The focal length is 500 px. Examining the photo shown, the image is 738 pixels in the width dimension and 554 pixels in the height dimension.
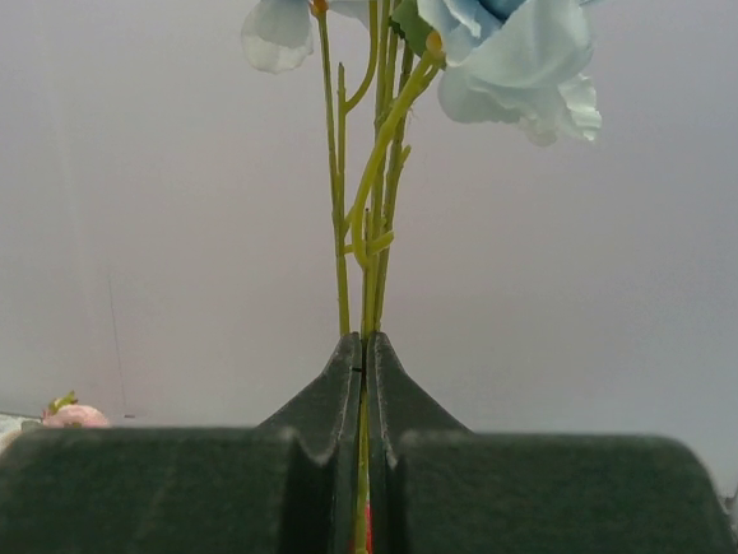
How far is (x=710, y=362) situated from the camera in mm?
539

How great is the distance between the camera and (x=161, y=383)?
2.182 feet

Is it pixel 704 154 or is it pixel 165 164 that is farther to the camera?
pixel 165 164

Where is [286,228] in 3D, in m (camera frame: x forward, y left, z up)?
(0.558, 0.092, 0.054)

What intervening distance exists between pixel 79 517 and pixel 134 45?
1.937ft

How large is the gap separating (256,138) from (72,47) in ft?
0.712

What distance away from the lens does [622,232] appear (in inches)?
19.77

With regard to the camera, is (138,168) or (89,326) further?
(89,326)

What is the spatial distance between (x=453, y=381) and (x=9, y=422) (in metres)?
0.609

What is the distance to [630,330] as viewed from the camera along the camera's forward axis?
540mm

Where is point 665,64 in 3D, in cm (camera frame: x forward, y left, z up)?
(44.3, -26.5, 19.0)

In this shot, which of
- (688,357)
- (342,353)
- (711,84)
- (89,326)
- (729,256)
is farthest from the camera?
(89,326)

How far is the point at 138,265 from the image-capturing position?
1.983 ft

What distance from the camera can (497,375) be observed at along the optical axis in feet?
1.919

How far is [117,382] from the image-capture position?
67.6 cm

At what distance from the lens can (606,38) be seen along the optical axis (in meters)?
0.442

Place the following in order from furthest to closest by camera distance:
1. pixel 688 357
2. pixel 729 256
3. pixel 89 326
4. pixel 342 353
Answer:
pixel 89 326, pixel 688 357, pixel 729 256, pixel 342 353

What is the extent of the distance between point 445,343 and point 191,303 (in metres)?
0.310

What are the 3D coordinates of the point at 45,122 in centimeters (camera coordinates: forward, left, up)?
(55.6, 36.3, 17.3)

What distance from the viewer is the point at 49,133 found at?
1.838ft

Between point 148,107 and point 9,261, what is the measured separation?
290 millimetres

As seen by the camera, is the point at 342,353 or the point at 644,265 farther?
the point at 644,265

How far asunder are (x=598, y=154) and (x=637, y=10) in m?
0.124
